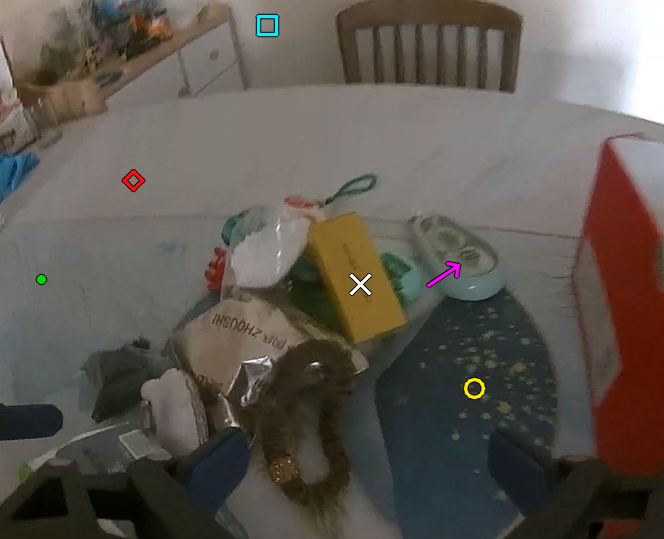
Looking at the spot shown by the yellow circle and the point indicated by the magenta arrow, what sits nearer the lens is the spot shown by the yellow circle.
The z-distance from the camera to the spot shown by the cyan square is 117.4 centimetres.
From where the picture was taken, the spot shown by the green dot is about 38.0 centimetres away.
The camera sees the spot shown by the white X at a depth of 24.9 centimetres.
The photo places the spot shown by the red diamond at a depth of 48.7 centimetres.
